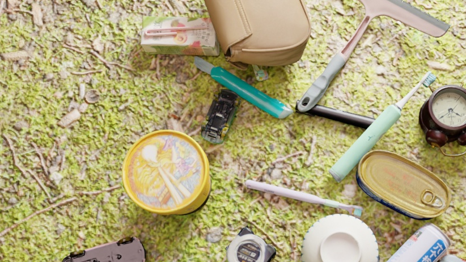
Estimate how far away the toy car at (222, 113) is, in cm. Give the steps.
Edge pixels: (231, 90), (209, 142)
Real span ~ 8.9 cm
Apparent span = sqrt((231 - 209)**2 + (142 - 90)**2) = 56 px
Focal length ~ 520 px
Distance = focal length * real span / apparent span = 520 * 8.9 / 56 = 82.6 cm
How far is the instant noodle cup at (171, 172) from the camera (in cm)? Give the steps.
Edge pixels: (122, 172), (209, 172)
Real span ~ 12.9 cm
Apparent span = 209 - 122 = 87 px
Distance = focal length * real span / apparent span = 520 * 12.9 / 87 = 77.1 cm
